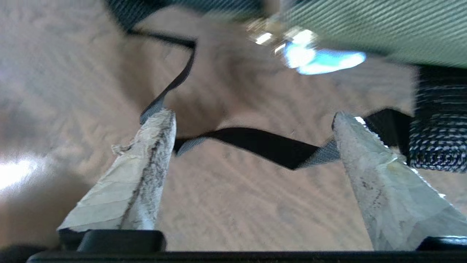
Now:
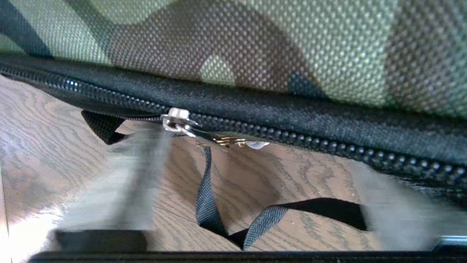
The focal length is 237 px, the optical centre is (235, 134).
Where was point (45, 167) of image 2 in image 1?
[30, 94]
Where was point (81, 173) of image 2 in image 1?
[71, 103]
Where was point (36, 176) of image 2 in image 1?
[19, 103]
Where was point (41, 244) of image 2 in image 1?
[22, 175]
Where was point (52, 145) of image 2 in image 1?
[39, 70]
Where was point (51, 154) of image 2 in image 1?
[37, 80]
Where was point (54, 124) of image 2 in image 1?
[43, 45]
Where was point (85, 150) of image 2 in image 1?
[77, 77]
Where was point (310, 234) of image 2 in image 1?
[312, 181]
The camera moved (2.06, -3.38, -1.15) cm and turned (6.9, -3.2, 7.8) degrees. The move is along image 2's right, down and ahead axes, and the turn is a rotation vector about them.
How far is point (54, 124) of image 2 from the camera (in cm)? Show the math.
In image 1: (43, 45)
Lens distortion: small
Corrected for the turn = (43, 45) rotated by (-6.9, 3.2, -7.8) degrees = (62, 103)
Parallax in y = 103 − 124 = -21 px
Pixels from centre = 103 − 134 = -31 px
Depth = (focal length × move down − pixels from centre × move ahead) / parallax = (237 × (-3.38) − (-31) × (-1.15)) / (-21) = (-801.06 − 35.65) / (-21) = -836.71 / (-21) = 39.8 cm
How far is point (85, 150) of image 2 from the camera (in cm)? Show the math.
In image 1: (77, 77)
Lens distortion: small
Corrected for the turn = (77, 77) rotated by (-6.9, 3.2, -7.8) degrees = (94, 128)
Parallax in y = 128 − 150 = -22 px
Pixels from centre = 128 − 134 = -6 px
Depth = (focal length × move down − pixels from centre × move ahead) / parallax = (237 × (-3.38) − (-6) × (-1.15)) / (-22) = (-801.06 − 6.9) / (-22) = -807.96 / (-22) = 36.7 cm
